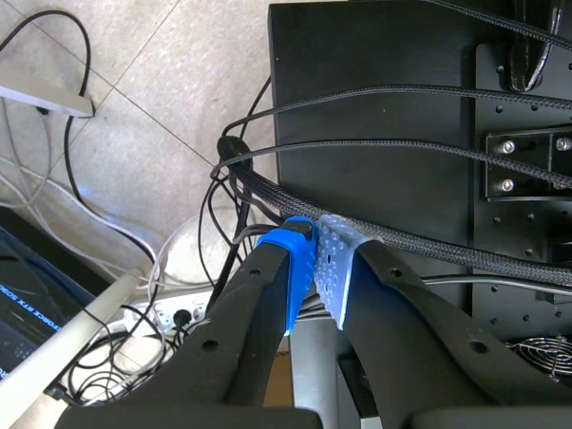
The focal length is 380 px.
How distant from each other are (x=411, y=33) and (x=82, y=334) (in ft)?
1.764

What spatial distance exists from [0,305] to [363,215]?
61.1 cm

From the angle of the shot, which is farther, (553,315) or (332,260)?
(553,315)

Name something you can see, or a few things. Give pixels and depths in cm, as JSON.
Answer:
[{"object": "black perforated panel", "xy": [377, 77], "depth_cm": 29.4}, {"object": "power strip", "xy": [182, 314], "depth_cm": 77.5}, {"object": "tiled floor", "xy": [141, 124], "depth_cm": 75.5}]

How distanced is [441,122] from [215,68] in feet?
1.844

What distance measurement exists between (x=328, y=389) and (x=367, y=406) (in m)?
0.071

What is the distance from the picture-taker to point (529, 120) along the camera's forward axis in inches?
11.86

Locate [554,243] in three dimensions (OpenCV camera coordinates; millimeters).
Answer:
(233, 25, 321)

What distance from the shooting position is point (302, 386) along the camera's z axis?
335 millimetres

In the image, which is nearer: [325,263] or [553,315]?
[325,263]

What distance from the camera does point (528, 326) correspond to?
34.4 cm

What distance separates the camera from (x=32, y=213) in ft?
2.473

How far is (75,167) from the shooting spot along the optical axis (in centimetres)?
75.9

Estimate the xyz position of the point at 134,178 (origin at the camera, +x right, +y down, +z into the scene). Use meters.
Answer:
(-0.314, -0.074, 0.771)

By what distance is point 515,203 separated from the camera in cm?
31.5

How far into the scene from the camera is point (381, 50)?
0.955 feet

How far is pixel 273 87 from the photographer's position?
0.972ft

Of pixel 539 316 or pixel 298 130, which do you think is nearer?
pixel 298 130
